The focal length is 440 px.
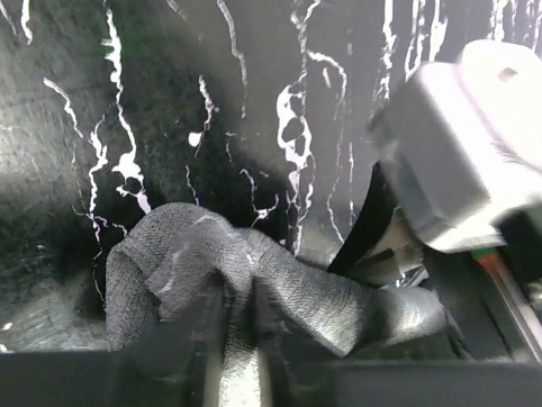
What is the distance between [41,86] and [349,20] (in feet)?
0.541

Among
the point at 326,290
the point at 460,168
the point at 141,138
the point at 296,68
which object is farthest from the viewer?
the point at 296,68

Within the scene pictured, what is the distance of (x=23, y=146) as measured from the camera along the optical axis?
0.123 metres

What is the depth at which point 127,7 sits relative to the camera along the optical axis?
140 millimetres

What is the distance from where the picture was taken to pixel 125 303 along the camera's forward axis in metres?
0.138

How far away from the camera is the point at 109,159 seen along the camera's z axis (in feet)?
0.476

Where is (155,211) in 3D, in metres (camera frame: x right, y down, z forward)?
(-0.042, 0.003, 0.157)

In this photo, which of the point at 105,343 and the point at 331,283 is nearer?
the point at 105,343

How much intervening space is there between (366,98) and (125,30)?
16.0 cm

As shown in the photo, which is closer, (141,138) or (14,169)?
(14,169)

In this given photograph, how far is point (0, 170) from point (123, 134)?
0.041 metres

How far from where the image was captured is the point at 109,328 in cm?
14.2

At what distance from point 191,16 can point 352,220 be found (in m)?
0.169

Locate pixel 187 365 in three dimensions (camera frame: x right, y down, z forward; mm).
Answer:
(-14, 27, 71)

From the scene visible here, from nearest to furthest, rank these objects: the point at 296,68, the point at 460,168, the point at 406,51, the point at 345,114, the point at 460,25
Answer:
the point at 460,168 < the point at 296,68 < the point at 345,114 < the point at 406,51 < the point at 460,25

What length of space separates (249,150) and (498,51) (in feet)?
0.358

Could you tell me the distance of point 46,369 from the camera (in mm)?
32

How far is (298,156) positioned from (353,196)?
0.067m

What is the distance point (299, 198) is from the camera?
0.234 metres

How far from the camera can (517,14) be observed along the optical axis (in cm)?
45.1

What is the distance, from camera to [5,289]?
0.127 metres

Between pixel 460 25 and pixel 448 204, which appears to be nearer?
pixel 448 204

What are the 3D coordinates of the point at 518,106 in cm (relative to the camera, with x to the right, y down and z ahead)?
(5.4, -2.1, 10.0)
